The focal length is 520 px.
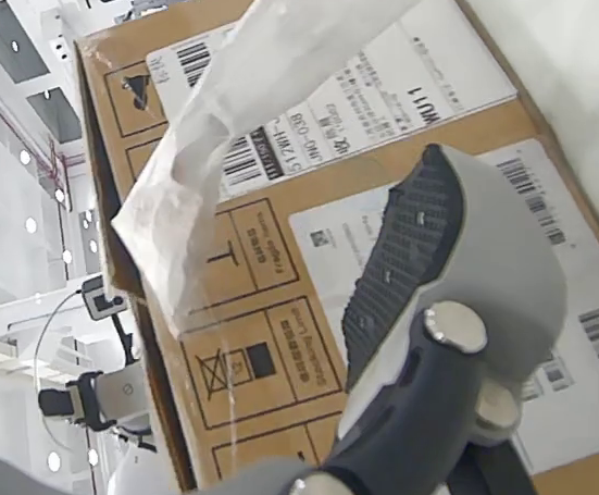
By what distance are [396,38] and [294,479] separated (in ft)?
0.623

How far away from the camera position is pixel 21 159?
6536 millimetres

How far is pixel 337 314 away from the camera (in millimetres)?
194

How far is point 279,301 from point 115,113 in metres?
0.102

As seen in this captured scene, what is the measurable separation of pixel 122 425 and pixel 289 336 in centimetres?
34.6

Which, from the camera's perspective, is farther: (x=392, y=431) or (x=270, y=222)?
(x=270, y=222)

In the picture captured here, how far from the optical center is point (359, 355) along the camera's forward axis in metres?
0.103

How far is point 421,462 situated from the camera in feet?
0.238

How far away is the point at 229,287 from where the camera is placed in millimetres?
193

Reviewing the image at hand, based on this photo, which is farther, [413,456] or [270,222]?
[270,222]

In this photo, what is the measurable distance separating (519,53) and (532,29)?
0.015 m

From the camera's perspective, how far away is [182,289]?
16.8 centimetres

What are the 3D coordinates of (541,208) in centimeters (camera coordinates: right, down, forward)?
(8.3, -1.5, 20.6)

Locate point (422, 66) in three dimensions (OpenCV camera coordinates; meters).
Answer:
(0.048, -0.071, 0.214)

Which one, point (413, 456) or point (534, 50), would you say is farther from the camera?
point (534, 50)

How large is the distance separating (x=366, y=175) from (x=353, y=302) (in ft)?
0.320

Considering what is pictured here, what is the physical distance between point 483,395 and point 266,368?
10.8 cm

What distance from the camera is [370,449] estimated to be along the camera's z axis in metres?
0.072

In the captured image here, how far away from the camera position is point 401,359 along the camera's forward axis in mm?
82

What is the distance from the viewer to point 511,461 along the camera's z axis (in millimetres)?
94

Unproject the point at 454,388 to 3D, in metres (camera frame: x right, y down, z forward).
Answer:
(0.020, 0.018, 0.079)
